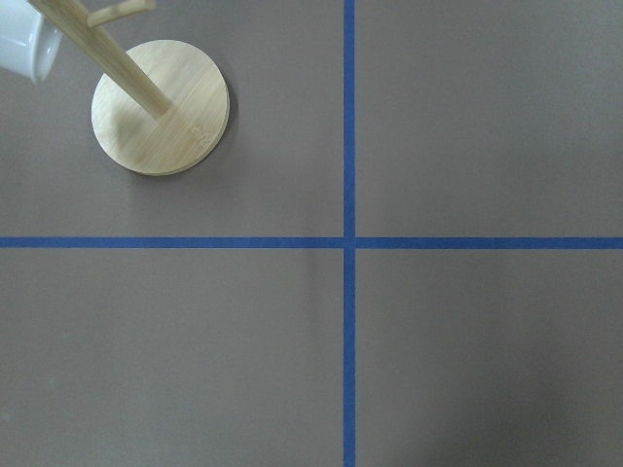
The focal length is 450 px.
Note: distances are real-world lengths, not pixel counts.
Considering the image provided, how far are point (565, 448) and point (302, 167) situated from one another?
0.313 meters

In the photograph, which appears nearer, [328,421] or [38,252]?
[328,421]

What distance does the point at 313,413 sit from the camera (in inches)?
14.72

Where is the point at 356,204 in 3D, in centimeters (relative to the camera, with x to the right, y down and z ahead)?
(3.9, -2.7, 39.2)

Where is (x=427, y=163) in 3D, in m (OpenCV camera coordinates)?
(0.100, -0.063, 0.391)

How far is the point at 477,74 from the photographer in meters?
0.398

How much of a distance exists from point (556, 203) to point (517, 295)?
0.084 metres

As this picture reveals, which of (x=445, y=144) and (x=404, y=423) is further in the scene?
(x=445, y=144)

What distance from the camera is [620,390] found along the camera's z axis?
35.9 centimetres

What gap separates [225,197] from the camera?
0.401 m

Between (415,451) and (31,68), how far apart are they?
392 millimetres

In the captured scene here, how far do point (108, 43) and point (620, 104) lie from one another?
1.336 ft

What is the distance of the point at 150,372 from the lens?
0.388m

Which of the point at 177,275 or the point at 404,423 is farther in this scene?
the point at 177,275

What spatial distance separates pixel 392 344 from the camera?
37.6 centimetres

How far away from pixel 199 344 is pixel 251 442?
91 mm

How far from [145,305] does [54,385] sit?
106mm

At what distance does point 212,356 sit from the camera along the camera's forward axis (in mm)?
385

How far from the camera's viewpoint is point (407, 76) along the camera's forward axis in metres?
0.402

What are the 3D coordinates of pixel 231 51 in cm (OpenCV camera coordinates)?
(-7.4, -17.1, 41.7)

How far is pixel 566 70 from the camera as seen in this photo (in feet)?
1.288
